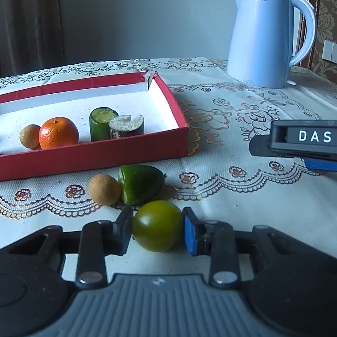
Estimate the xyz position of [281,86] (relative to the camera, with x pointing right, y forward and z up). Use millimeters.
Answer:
(262, 458, 185)

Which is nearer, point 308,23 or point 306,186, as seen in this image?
point 306,186

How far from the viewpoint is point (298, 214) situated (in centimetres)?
18.0

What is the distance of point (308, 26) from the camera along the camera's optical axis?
0.36 meters

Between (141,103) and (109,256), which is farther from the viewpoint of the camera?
(141,103)

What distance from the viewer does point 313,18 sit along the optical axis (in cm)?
33.6

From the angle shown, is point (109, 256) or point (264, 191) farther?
point (264, 191)

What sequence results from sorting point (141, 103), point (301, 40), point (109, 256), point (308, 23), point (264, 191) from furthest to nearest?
point (301, 40) → point (308, 23) → point (141, 103) → point (264, 191) → point (109, 256)

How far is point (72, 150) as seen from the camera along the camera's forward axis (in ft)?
0.61

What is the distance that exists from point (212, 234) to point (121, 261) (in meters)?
0.07

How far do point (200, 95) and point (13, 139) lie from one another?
0.987ft

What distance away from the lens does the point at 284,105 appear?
1.232ft

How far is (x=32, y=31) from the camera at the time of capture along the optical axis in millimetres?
849

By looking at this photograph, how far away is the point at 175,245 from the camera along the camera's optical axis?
0.15m

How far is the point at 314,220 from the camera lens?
0.17 meters

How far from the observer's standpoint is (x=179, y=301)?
0.174 feet

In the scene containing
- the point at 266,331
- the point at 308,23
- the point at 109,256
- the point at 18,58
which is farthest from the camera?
the point at 18,58

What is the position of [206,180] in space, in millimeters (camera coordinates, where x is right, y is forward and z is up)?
(34, 207, -11)

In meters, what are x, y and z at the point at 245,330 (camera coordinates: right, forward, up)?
(0.018, 0.042, -0.038)

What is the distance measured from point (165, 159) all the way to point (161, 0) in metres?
0.98

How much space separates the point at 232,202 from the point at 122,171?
0.10 meters

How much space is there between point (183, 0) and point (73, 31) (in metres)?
0.62

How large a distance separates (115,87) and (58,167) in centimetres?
19.9
